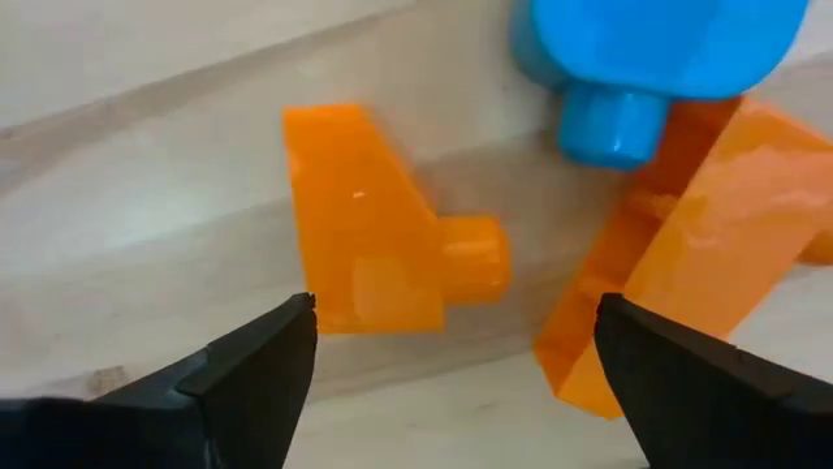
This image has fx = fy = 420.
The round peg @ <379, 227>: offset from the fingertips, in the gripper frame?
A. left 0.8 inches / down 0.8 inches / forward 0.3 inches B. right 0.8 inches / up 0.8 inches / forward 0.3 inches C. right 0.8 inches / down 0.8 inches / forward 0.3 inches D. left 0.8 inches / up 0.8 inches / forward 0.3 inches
D.
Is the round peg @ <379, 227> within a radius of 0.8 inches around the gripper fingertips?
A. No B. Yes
A.
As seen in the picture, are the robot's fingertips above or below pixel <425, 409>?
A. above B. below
A.
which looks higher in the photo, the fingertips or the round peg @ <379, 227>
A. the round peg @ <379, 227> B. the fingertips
A.
